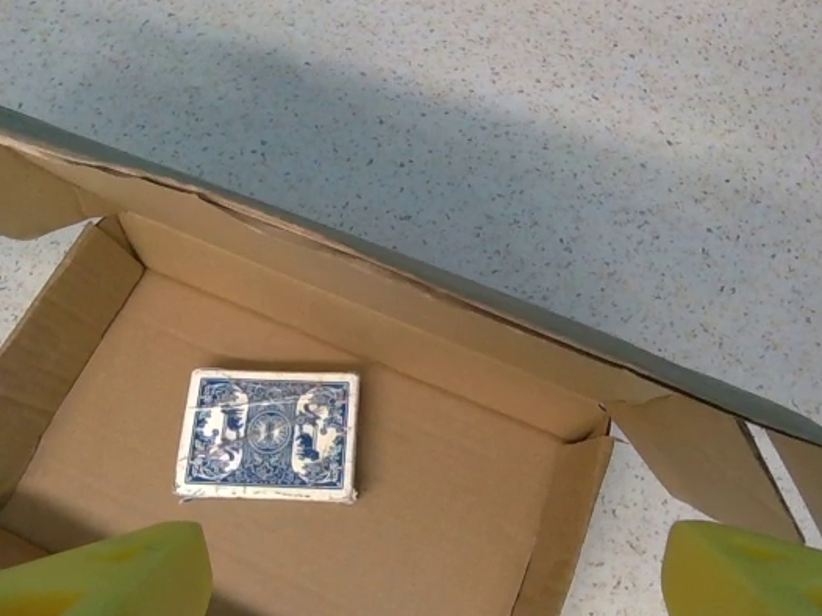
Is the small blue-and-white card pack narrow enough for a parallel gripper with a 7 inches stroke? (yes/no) yes
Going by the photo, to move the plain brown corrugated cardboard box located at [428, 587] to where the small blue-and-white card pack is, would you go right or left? left
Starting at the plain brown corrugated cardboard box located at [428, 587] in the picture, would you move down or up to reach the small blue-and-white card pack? up
